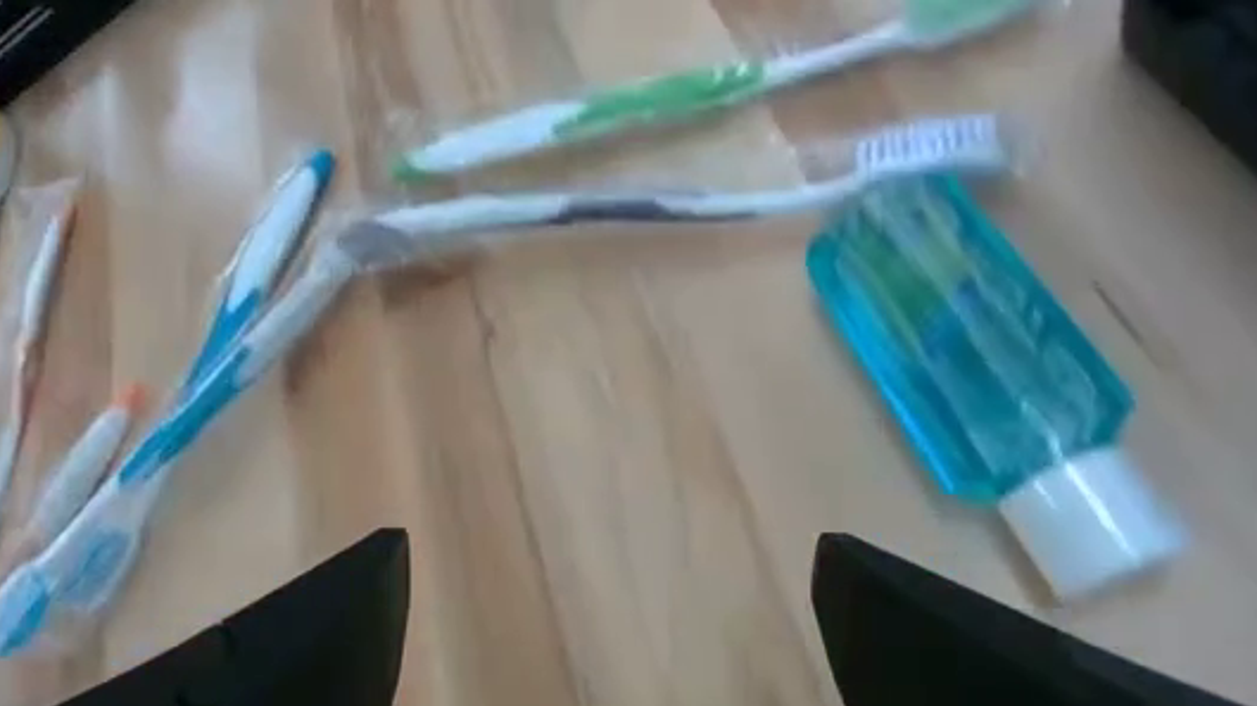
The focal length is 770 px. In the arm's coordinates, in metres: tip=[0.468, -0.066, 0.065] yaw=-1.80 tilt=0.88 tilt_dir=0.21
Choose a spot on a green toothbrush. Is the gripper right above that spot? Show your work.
Green toothbrush: at (683, 96)
Spot straight below the gripper: (738, 635)
Error right in the image ~ 0.001 m
Error up in the image ~ 0.151 m
Image right, in the arm's axes = (cos(yaw), sin(yaw)) = (cos(-1.80), sin(-1.80)) = (-0.227, -0.974)
Image up, in the arm's axes = (-sin(yaw), cos(yaw)) = (0.974, -0.227)
Move = error right * image right + error up * image up = 0.001 * (-0.227, -0.974) + 0.151 * (0.974, -0.227) = (0.147, -0.035) m
Goal = tip + move = (0.468, -0.066) + (0.147, -0.035) = (0.615, -0.101) m
Distance to move = sqrt(0.147**2 + (-0.035)**2) = 0.151 m
Lined up (within 0.02 m)? 0.151 >= 0.02, so no
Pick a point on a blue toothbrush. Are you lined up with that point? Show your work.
Blue toothbrush: at (243, 300)
Spot straight below the gripper: (738, 635)
Error right in the image ~ -0.163 m
Error up in the image ~ 0.126 m
Image right, in the arm's axes = (cos(yaw), sin(yaw)) = (cos(-1.80), sin(-1.80)) = (-0.227, -0.974)
Image up, in the arm's axes = (-sin(yaw), cos(yaw)) = (0.974, -0.227)
Move = error right * image right + error up * image up = -0.163 * (-0.227, -0.974) + 0.126 * (0.974, -0.227) = (0.160, 0.130) m
Goal = tip + move = (0.468, -0.066) + (0.160, 0.130) = (0.628, 0.064) m
Distance to move = sqrt(0.160**2 + 0.130**2) = 0.206 m
Lined up (within 0.02 m)? 0.206 >= 0.02, so no
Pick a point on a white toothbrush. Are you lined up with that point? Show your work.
White toothbrush: at (659, 203)
Spot straight below the gripper: (738, 635)
Error right in the image ~ -0.008 m
Error up in the image ~ 0.112 m
Image right, in the arm's axes = (cos(yaw), sin(yaw)) = (cos(-1.80), sin(-1.80)) = (-0.227, -0.974)
Image up, in the arm's axes = (-sin(yaw), cos(yaw)) = (0.974, -0.227)
Move = error right * image right + error up * image up = -0.008 * (-0.227, -0.974) + 0.112 * (0.974, -0.227) = (0.111, -0.018) m
Goal = tip + move = (0.468, -0.066) + (0.111, -0.018) = (0.579, -0.084) m
Distance to move = sqrt(0.111**2 + (-0.018)**2) = 0.112 m
Lined up (within 0.02 m)? 0.112 >= 0.02, so no
